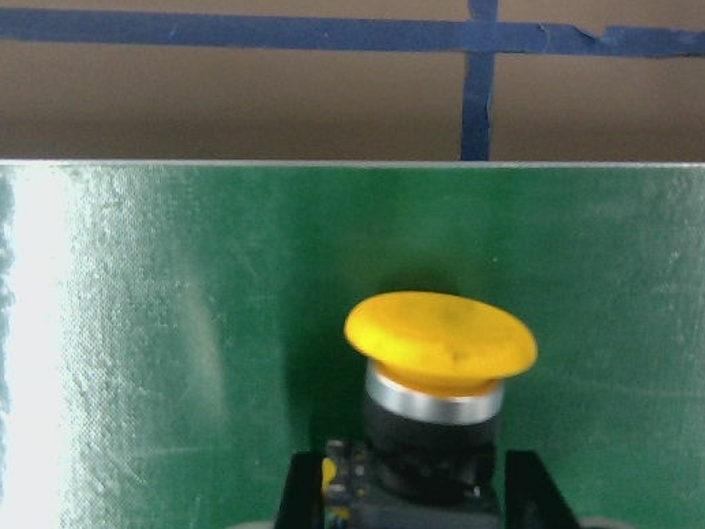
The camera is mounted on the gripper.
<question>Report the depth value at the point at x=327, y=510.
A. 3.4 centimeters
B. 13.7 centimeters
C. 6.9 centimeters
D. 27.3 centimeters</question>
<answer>B.</answer>
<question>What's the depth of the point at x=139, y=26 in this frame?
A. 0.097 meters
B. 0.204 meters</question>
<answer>B.</answer>
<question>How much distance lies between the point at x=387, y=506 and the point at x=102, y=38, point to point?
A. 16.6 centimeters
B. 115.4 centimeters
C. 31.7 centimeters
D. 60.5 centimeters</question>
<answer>A.</answer>
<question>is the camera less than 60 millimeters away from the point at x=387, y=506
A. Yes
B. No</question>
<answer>B.</answer>
